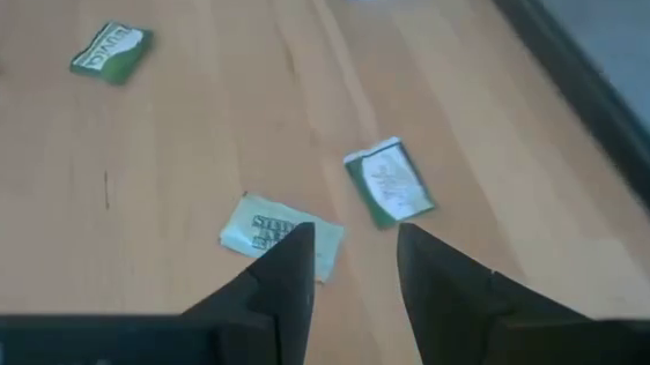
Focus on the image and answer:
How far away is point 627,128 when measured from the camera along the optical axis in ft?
0.799

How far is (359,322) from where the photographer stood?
182 mm

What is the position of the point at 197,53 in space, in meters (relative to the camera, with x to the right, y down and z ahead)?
(-0.090, -0.091, 0.267)

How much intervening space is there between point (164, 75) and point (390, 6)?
187 mm

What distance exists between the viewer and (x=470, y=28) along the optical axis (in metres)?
0.307

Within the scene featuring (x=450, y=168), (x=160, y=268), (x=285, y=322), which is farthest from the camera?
(x=450, y=168)

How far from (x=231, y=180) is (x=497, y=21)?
0.841ft

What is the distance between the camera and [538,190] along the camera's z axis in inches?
9.09

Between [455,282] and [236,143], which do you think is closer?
[455,282]

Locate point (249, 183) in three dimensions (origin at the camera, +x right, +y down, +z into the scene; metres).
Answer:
(-0.043, 0.000, 0.217)

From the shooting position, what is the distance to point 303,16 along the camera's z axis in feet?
0.975

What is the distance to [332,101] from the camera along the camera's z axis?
10.03 inches

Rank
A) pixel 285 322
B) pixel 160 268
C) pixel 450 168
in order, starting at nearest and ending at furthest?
pixel 285 322 → pixel 160 268 → pixel 450 168

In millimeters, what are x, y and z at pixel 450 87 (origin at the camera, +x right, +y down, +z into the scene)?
(89, -68, 270)

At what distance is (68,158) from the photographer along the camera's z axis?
8.48 inches

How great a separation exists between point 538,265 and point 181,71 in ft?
0.826

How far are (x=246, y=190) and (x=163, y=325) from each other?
0.182 m

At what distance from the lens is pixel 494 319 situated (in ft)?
0.194

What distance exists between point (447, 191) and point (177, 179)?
15.7cm

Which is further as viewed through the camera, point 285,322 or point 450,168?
point 450,168

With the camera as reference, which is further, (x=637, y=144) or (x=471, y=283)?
(x=637, y=144)

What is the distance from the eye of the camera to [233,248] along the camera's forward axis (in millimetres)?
196

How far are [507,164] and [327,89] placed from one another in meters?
0.126
